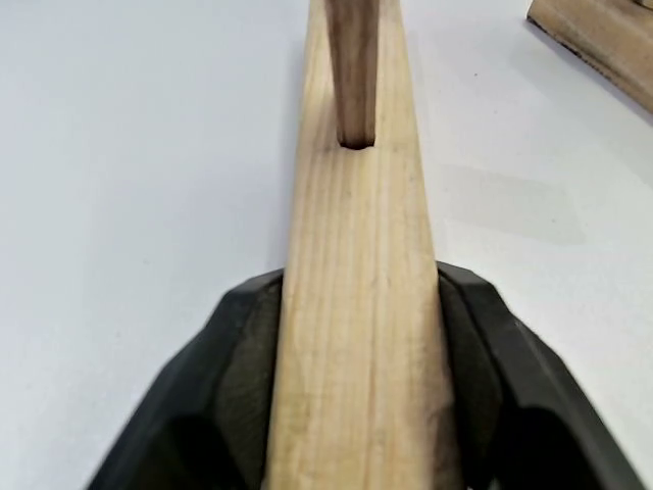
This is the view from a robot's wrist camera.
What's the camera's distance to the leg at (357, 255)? The leg at (357, 255) sits about 83 millimeters away.
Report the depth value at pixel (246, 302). Estimated at 69 millimeters.
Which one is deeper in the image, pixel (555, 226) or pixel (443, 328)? That's pixel (555, 226).
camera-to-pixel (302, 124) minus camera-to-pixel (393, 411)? Roughly 41 millimeters.
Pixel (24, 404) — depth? Somewhere near 89 millimeters.
